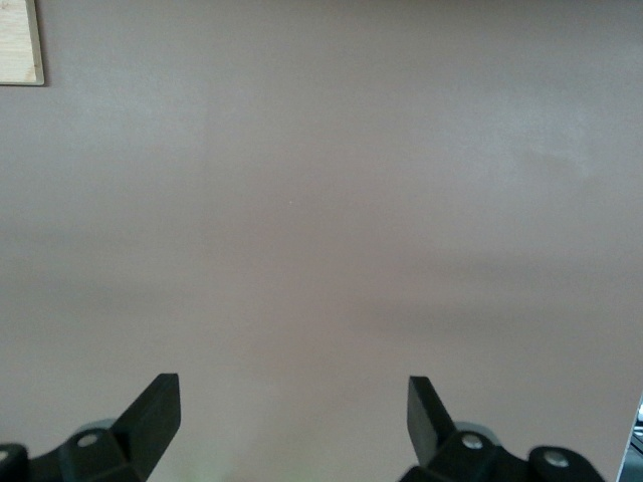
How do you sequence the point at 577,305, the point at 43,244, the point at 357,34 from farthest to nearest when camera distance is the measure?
the point at 577,305
the point at 43,244
the point at 357,34

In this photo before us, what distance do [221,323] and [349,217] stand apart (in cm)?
26.2

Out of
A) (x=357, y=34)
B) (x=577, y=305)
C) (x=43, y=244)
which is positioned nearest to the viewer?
(x=357, y=34)

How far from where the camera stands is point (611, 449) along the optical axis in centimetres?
68.4

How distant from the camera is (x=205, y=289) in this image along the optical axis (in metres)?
0.603

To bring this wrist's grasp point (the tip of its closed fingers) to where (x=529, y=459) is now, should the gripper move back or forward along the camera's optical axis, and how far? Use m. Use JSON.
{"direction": "back", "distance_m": 0.064}

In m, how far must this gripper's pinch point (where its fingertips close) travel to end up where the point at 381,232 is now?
0.444

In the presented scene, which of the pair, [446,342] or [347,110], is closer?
[347,110]

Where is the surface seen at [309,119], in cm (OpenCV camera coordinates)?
(-2.0, -17.5, 55.3)

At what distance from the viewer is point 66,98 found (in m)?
0.539

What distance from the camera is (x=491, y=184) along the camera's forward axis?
1.901 feet

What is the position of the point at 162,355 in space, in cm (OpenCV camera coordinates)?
(-26.1, 18.3, 62.4)

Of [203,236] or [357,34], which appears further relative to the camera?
[203,236]

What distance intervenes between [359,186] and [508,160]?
8.86 inches

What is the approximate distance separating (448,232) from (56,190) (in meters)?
0.586

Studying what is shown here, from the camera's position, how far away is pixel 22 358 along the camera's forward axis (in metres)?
0.619

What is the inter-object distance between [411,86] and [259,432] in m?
0.602

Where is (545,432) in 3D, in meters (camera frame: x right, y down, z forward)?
(0.386, 0.332, 0.673)

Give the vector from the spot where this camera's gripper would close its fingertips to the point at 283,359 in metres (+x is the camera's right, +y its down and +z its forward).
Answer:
(-0.055, 0.131, 0.467)

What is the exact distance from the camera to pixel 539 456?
9.7 cm

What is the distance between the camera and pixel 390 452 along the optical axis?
0.674 metres

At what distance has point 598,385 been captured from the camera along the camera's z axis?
2.154ft

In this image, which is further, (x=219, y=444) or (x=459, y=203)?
(x=219, y=444)

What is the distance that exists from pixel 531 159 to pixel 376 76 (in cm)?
26.1

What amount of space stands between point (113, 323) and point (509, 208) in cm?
64.2

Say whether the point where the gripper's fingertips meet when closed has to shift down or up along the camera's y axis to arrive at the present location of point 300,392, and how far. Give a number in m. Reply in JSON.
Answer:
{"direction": "down", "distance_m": 0.189}

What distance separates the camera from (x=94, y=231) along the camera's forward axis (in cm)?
57.9
